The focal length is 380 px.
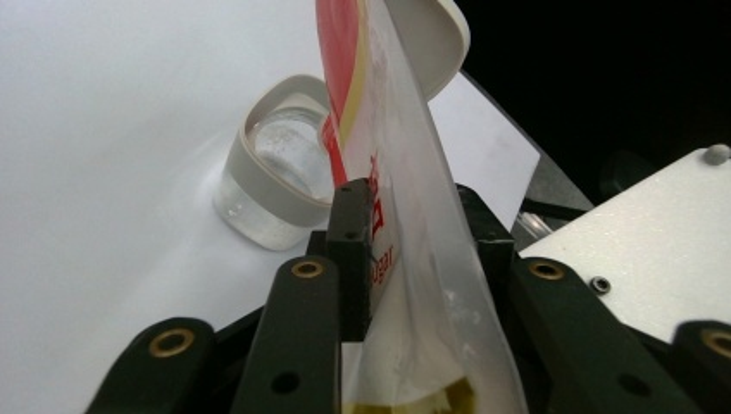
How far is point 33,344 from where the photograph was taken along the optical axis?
0.202 meters

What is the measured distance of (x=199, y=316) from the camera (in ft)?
0.799

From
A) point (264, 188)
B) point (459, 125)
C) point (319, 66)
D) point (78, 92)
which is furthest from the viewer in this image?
point (459, 125)

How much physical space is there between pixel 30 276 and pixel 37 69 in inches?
5.49

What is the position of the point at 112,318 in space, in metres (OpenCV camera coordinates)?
(-0.151, 0.066, 0.222)

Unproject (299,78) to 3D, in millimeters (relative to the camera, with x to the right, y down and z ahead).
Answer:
(-39, -75, 218)

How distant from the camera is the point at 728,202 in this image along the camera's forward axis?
0.331 feet

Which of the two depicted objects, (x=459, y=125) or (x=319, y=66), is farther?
(x=459, y=125)

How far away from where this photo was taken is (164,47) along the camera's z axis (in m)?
0.296

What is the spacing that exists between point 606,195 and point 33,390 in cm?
49.5

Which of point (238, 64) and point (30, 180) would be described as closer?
point (30, 180)

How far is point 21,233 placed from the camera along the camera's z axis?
0.215 meters

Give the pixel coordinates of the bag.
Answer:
(406, 147)

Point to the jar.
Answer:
(276, 173)

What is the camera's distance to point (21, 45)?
0.249 m

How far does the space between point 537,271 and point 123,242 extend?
0.250 meters

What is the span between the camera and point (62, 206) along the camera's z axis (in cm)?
22.9

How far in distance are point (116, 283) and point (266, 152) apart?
5.38 inches

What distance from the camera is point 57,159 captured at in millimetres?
236
